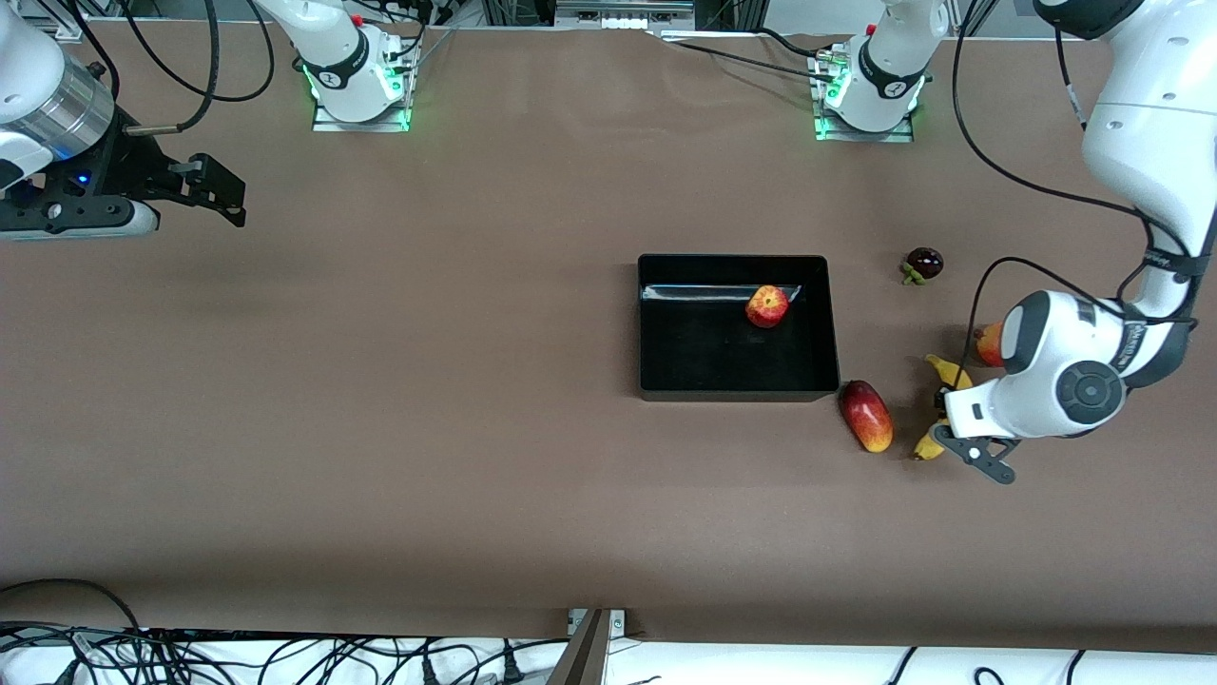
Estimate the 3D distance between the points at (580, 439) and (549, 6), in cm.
186.5
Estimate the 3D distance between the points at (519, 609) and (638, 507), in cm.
24.3
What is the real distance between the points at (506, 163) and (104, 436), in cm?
85.4
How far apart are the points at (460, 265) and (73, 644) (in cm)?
84.4
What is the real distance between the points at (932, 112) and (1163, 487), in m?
0.790
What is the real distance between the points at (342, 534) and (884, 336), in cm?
98.9
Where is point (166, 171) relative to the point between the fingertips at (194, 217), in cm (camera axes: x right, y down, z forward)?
4.0, -2.2, -9.8
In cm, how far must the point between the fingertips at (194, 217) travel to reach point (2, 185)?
20.0
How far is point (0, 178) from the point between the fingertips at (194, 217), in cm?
20.4
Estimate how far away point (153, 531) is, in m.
1.008
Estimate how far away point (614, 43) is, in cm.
131.5
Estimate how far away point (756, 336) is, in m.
1.123
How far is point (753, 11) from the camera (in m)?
2.078
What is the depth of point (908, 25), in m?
1.030
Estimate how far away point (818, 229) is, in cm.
118.7
